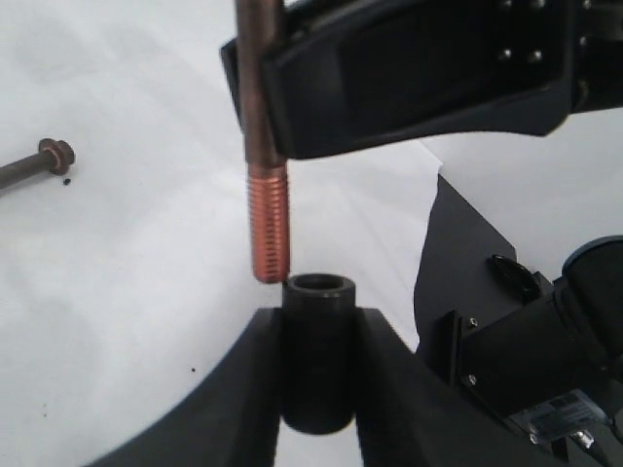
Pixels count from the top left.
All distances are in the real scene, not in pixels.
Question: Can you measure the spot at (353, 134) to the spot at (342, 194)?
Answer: 34.4 cm

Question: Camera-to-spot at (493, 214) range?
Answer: 67.4 cm

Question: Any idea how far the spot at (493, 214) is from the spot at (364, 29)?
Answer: 63.1 cm

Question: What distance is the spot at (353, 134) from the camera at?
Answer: 10.0 cm

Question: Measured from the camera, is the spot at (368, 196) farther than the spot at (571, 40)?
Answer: Yes

